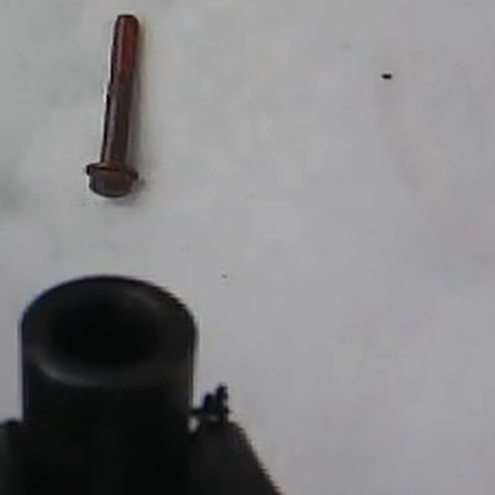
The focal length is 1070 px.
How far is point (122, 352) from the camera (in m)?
0.110
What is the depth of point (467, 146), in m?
0.379
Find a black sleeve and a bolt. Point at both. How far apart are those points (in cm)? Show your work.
Black sleeve: pixel (107, 348), depth ≈ 11.1 cm
Bolt: pixel (116, 103), depth ≈ 42.7 cm
Offset in the image plane ≈ 4.7 cm
Depth offset = 42.7 - 11.1 = 31.6 cm
Total distance = √(offset in the image plane² + depth offset²) = √(4.7² + 31.6²) = 31.9 cm
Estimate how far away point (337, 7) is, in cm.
40.9
